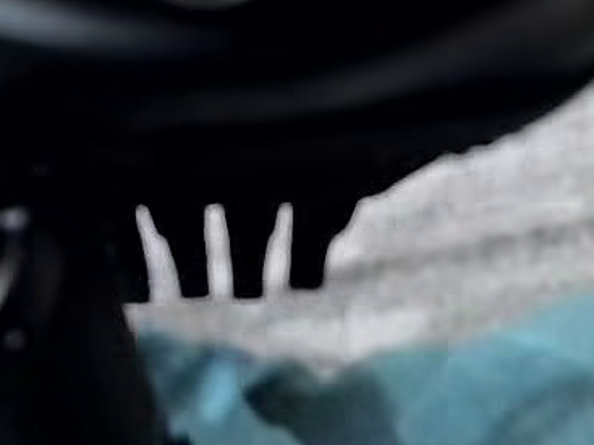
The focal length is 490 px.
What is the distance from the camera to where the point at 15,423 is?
6.1 centimetres

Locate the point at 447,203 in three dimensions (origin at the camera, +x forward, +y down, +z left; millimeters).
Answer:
(279, -9, -80)

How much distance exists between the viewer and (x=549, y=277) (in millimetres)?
243

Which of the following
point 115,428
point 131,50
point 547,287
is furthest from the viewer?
point 547,287

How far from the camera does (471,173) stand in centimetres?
28.2

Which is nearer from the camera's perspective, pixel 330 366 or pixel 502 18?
pixel 502 18

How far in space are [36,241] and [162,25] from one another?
1.31 inches

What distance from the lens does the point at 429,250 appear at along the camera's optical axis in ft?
0.89

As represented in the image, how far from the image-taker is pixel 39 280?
62 millimetres

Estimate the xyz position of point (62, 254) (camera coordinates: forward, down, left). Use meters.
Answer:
(0.066, 0.005, 0.033)

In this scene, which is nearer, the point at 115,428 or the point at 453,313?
the point at 115,428

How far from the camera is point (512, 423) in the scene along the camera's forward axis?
0.552 feet

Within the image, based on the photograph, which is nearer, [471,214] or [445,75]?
[445,75]

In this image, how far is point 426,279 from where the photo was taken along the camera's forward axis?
265 mm

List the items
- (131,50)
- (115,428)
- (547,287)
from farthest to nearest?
(547,287) > (115,428) > (131,50)

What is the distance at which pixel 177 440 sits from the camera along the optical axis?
0.11 m

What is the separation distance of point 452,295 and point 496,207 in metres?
0.05

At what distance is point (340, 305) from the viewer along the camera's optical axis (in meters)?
0.28

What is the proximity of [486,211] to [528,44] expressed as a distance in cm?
22.2

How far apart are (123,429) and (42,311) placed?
0.03 meters

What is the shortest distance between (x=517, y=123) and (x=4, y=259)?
69 millimetres

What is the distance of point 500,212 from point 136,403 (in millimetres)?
228

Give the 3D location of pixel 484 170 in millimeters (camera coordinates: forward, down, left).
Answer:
(280, -25, -98)
